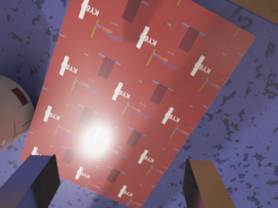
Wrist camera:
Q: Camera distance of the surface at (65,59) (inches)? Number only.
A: 6.7
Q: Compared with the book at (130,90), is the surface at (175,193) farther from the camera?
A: Yes
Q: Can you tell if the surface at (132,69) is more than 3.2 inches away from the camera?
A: Yes
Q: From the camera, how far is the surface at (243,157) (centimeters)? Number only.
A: 21.3
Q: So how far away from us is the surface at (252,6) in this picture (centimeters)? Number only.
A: 83.3
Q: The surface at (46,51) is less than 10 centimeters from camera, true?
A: No
